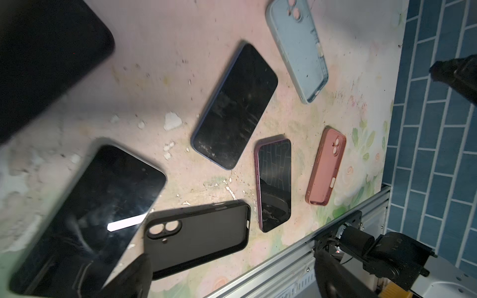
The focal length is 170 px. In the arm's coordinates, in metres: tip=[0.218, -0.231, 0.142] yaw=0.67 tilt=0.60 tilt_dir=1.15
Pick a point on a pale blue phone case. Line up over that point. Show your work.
Pale blue phone case: at (294, 31)
Spot straight below the gripper: (173, 186)
Error right in the picture ≈ 0.189 m
Error up in the picture ≈ 0.202 m
Picture right, in the arm's axes = (cos(yaw), sin(yaw)) = (cos(0.67), sin(0.67)) = (0.784, 0.621)
Picture up, in the arm's axes = (-sin(yaw), cos(yaw)) = (-0.621, 0.784)
Move = error right × picture right + error up × picture up = 0.189 × (0.784, 0.621) + 0.202 × (-0.621, 0.784) = (0.023, 0.276) m
New position = tip + move = (0.218, -0.231) + (0.023, 0.276) = (0.241, 0.045) m
Length of the move = √(0.023² + 0.276²) = 0.277 m
Lined up already (within 0.02 m)? 0.277 ≥ 0.02, so no
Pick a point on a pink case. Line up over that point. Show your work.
Pink case: at (327, 162)
Spot straight below the gripper: (173, 186)
Error right in the picture ≈ 0.313 m
Error up in the picture ≈ 0.000 m
Picture right, in the arm's axes = (cos(yaw), sin(yaw)) = (cos(0.67), sin(0.67)) = (0.784, 0.621)
Picture up, in the arm's axes = (-sin(yaw), cos(yaw)) = (-0.621, 0.784)
Move = error right × picture right + error up × picture up = 0.313 × (0.784, 0.621) + 0.000 × (-0.621, 0.784) = (0.245, 0.194) m
New position = tip + move = (0.218, -0.231) + (0.245, 0.194) = (0.463, -0.037) m
Length of the move = √(0.245² + 0.194²) = 0.313 m
Lined up already (within 0.02 m)? 0.313 ≥ 0.02, so no
